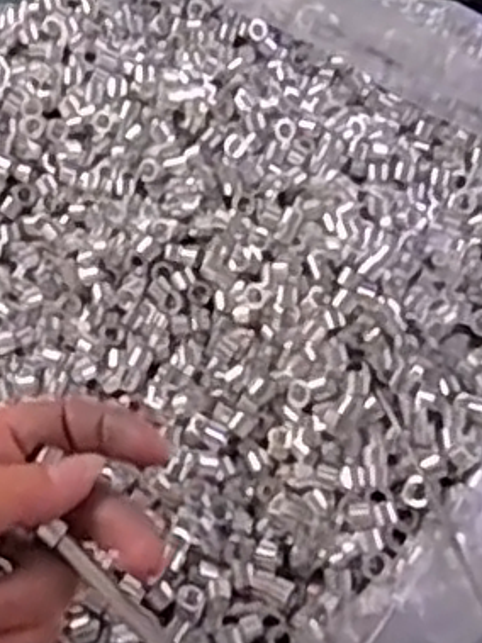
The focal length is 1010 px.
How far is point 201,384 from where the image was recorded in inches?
19.01

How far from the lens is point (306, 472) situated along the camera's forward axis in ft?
1.51

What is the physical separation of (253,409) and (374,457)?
2.27 inches

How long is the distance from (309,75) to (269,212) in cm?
10.7

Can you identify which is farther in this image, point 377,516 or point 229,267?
point 229,267

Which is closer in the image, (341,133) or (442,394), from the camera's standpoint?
(442,394)

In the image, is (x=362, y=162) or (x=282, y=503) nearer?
(x=282, y=503)

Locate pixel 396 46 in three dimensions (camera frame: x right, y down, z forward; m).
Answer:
(0.090, -0.157, 0.572)

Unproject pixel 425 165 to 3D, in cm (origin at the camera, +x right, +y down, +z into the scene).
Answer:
(9.8, -8.3, 53.9)

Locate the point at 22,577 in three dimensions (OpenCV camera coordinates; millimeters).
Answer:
(-76, 88, 365)

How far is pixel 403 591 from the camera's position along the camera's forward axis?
42.8cm

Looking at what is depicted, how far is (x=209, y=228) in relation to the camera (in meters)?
0.51

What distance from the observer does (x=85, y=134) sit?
51.7cm

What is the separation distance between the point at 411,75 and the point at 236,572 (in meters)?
0.29

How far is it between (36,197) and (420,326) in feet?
0.66

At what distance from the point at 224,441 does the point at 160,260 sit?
0.10 meters

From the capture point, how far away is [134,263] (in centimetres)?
50.2

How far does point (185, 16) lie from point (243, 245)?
15.9 cm

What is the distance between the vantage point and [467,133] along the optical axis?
1.808 ft

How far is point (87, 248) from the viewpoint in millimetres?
503

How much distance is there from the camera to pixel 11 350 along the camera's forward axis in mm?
487
